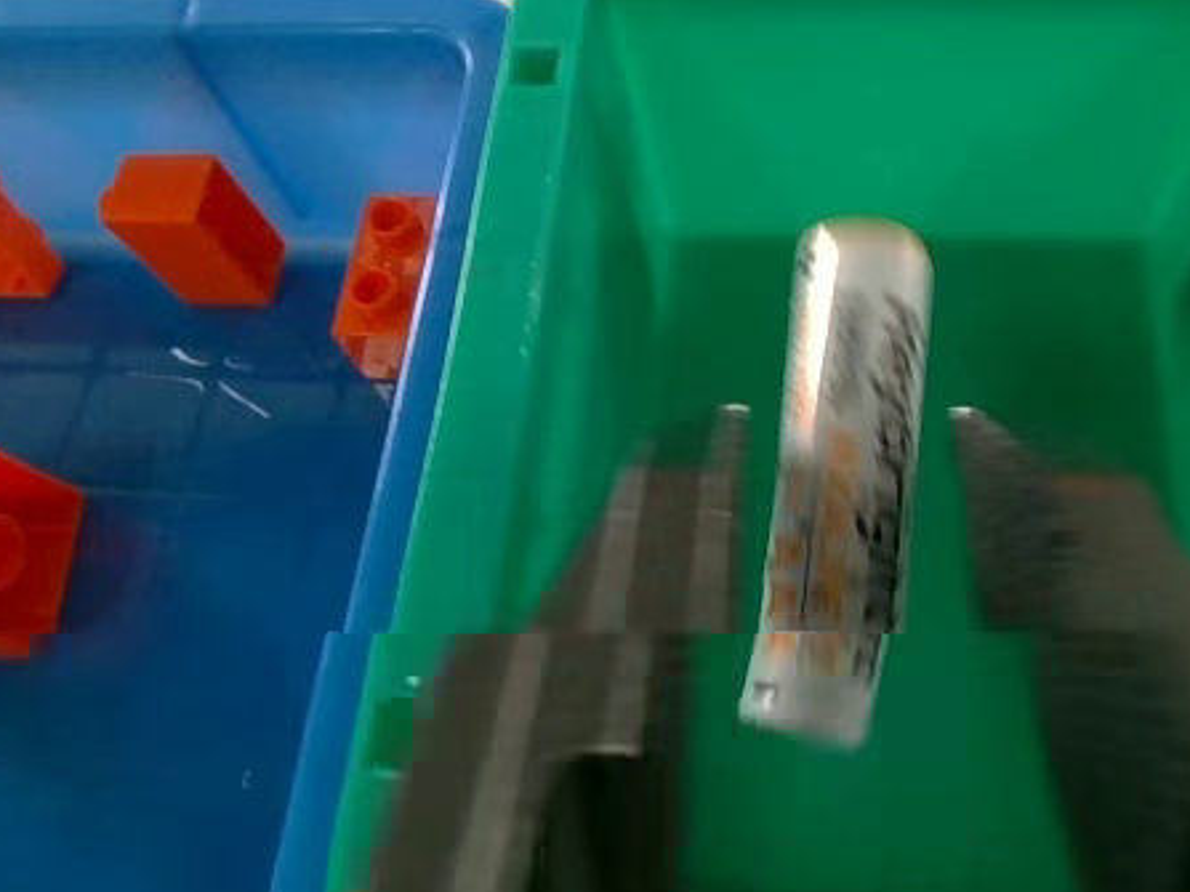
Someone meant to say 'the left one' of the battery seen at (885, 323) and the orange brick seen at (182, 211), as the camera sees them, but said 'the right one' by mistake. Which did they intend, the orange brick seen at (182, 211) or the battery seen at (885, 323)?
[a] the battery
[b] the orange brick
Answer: b
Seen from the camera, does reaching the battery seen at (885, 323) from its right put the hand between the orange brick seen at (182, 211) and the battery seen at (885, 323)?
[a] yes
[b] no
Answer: b
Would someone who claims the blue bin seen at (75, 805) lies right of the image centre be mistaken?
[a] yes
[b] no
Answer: a
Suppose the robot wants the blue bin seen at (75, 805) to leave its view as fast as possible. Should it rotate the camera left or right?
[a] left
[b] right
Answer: b
